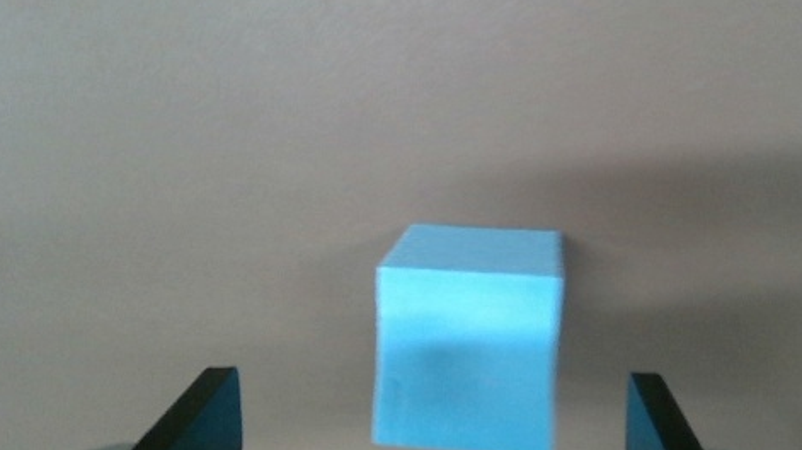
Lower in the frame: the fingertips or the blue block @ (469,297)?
In the frame, the fingertips appear lower than the blue block @ (469,297).
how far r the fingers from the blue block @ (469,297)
Estimated at 39 millimeters.
